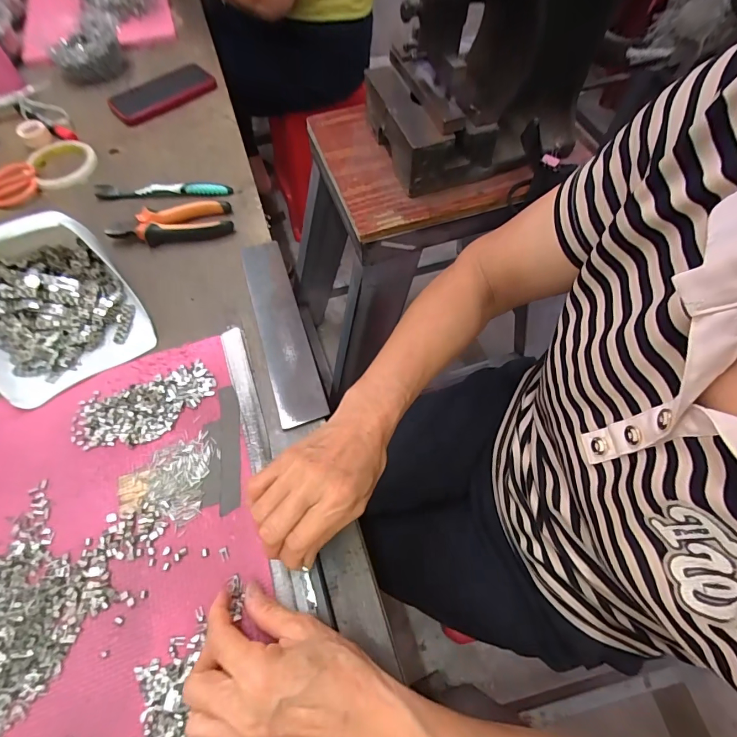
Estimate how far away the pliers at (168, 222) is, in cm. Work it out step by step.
Opposite edges: (104, 231), (231, 213)
Actual size across the view ~ 16.6 cm
Size in the image = sqrt((231 - 104)**2 + (231 - 213)**2) = 128 px
Focal length ~ 400 px
Distance from the camera = focal length * actual size / size in the image = 400 * 16.6 / 128 = 51.9 cm
